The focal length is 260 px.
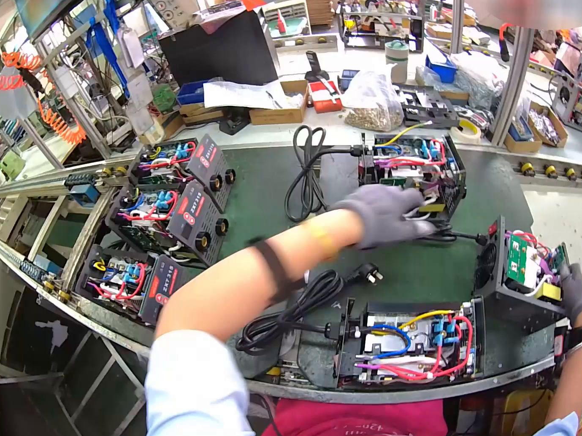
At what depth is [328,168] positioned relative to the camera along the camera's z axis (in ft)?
2.142

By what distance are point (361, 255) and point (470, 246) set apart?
10.04 inches

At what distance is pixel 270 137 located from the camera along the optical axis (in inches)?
30.35

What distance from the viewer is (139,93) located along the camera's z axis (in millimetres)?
611

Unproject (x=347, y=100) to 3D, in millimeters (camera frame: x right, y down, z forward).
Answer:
(157, -319, 650)

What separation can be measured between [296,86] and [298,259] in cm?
88.0

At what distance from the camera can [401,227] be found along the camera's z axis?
27.7 centimetres

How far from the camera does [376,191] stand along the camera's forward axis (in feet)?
0.985

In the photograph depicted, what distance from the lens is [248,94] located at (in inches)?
32.37

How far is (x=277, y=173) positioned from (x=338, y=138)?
20.7 cm

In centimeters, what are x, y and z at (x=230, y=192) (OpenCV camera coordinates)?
(-15.7, -6.6, 66.2)

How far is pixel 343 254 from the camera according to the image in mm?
524

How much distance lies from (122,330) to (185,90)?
0.831 metres

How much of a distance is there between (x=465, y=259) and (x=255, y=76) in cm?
88.5

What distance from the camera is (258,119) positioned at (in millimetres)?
810

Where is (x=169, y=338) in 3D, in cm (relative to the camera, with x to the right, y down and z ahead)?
(-11.1, 11.5, 20.4)

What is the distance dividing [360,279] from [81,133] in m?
1.241

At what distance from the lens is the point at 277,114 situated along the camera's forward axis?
2.599 ft
